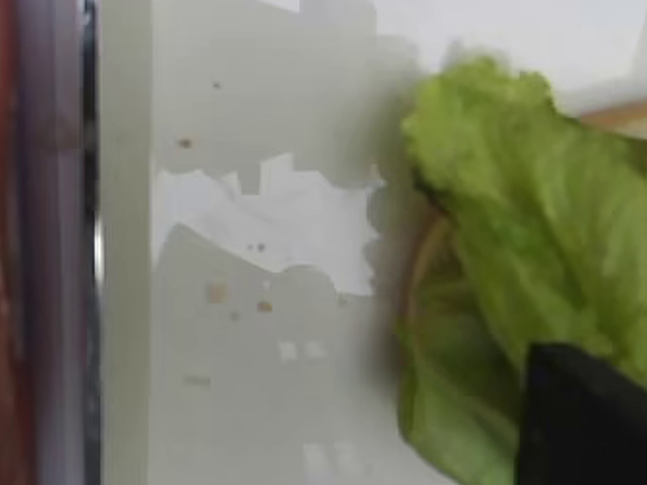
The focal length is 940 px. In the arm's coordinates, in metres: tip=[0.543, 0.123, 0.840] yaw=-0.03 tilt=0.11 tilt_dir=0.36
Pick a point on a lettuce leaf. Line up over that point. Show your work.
Lettuce leaf: at (590, 242)
Where the gripper would land: (183, 249)
Gap right in the picture ~ 0.060 m
Gap up in the picture ~ 0.012 m
Picture right, in the arm's axes = (cos(yaw), sin(yaw)) = (cos(-0.03), sin(-0.03)) = (1.000, -0.030)
Picture up, in the arm's axes = (-sin(yaw), cos(yaw)) = (0.030, 1.000)
Move = gap right * picture right + gap up * picture up = 0.060 * (1.000, -0.030) + 0.012 * (0.030, 1.000) = (0.060, 0.010) m
New position = tip + move = (0.543, 0.123) + (0.060, 0.010) = (0.603, 0.133) m
Distance to move = sqrt(0.060**2 + 0.010**2) = 0.061 m
Lined up before the move (within 0.02 m)? 0.061 >= 0.02, so no
